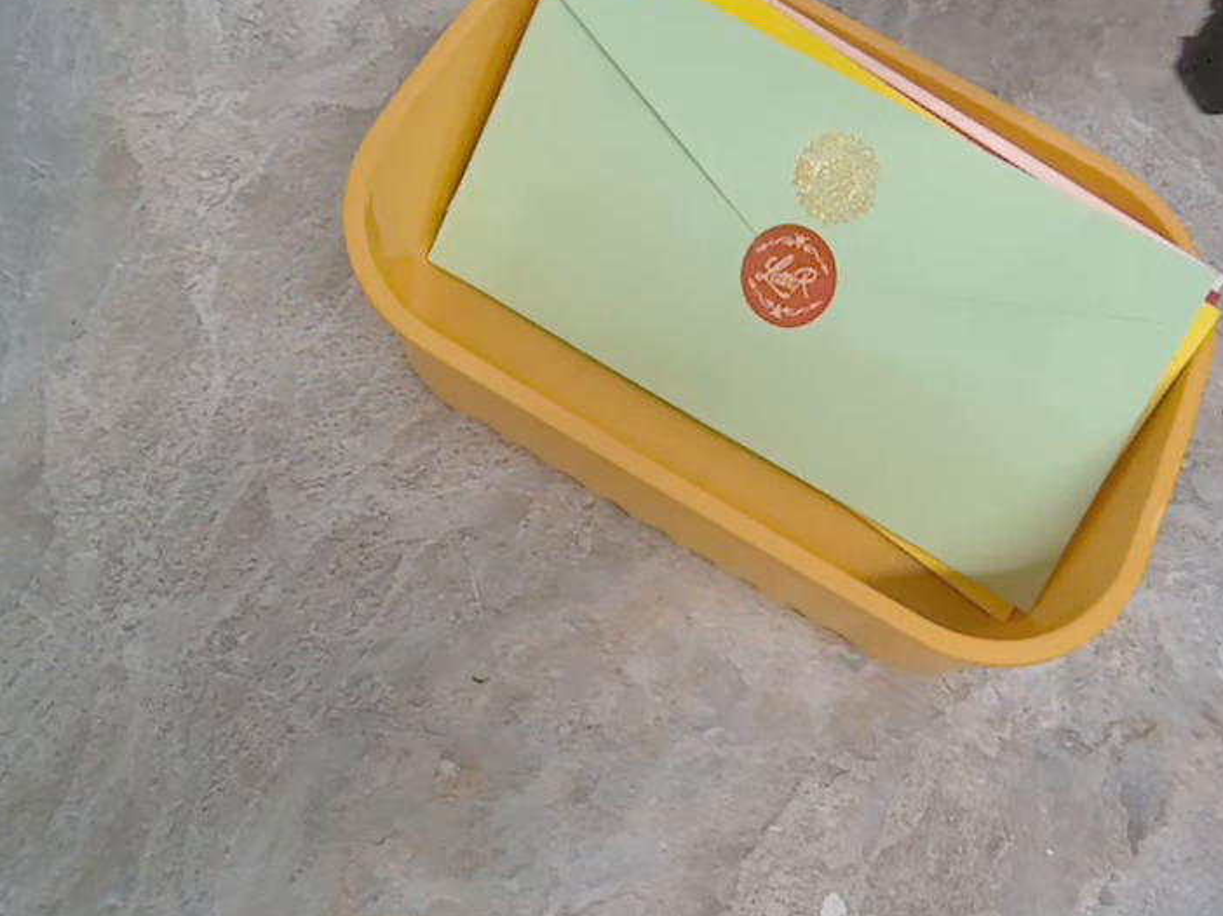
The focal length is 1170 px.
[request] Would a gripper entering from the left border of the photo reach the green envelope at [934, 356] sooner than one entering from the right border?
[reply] no
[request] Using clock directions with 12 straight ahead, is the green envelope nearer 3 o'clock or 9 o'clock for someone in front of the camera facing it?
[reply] 9 o'clock
